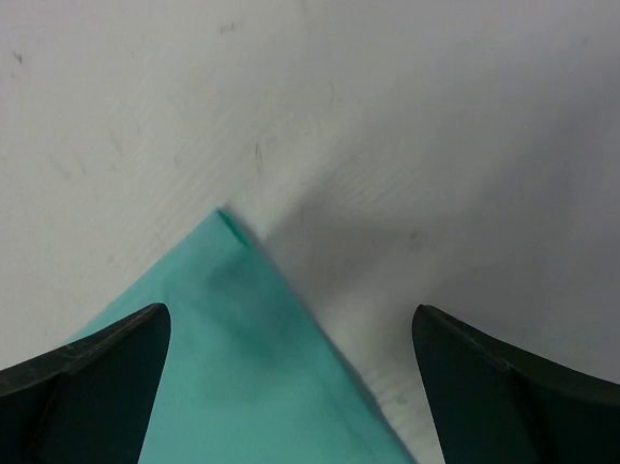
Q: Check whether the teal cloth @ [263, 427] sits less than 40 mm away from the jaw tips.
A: nope
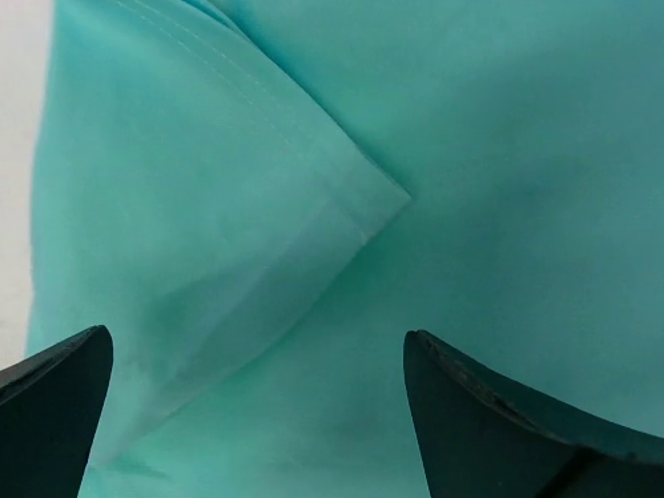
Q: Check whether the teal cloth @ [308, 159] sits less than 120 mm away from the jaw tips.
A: yep
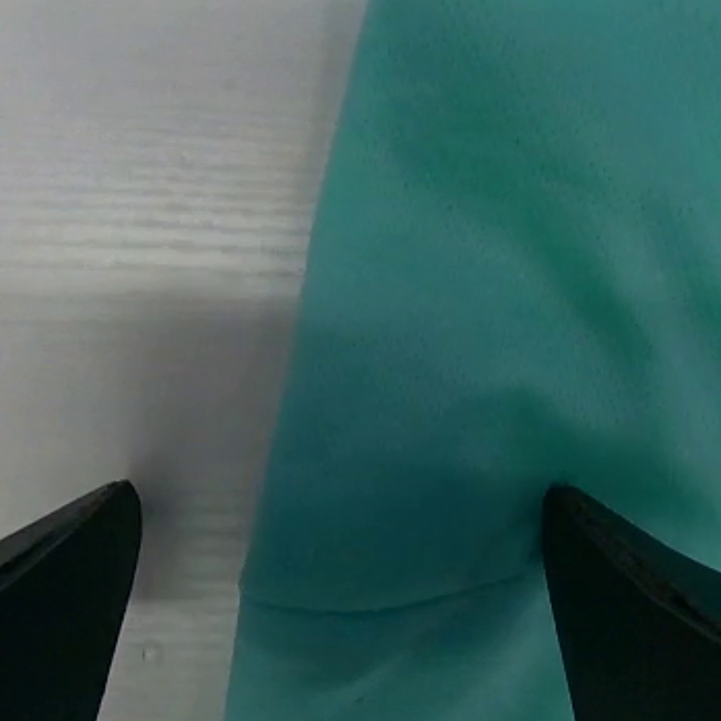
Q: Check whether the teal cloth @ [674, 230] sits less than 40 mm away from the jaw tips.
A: nope
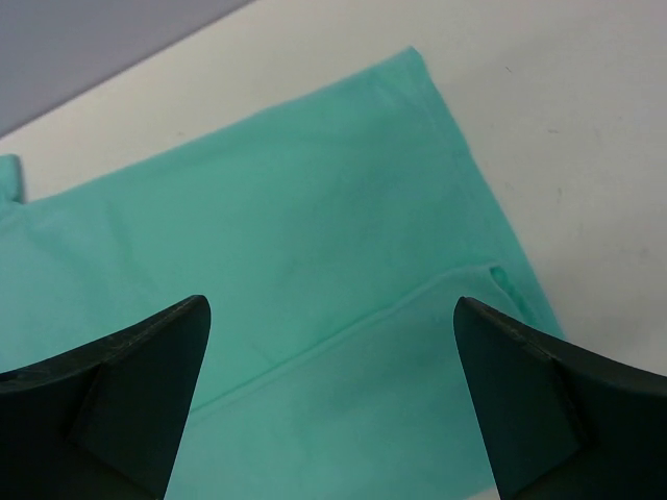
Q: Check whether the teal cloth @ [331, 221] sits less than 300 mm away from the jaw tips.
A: yep
